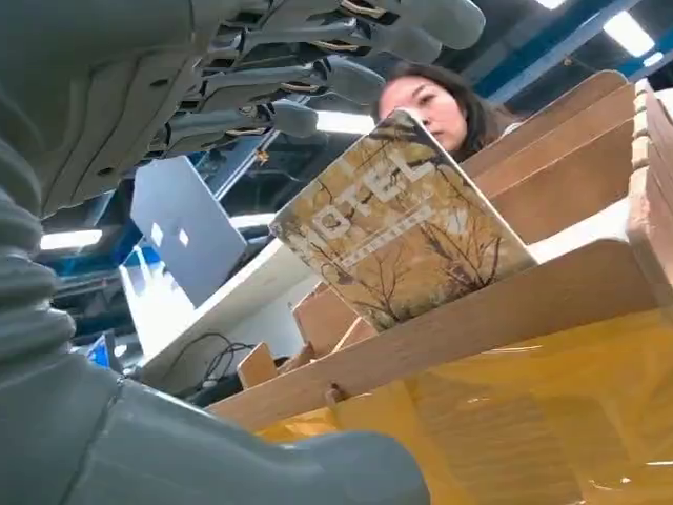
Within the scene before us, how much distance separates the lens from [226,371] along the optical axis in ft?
3.292

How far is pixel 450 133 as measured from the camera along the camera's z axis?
2.472ft

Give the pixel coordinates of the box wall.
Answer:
[512, 305]

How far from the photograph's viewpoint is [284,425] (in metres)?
0.162

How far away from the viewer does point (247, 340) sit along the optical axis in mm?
1001

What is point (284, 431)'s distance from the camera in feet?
0.535
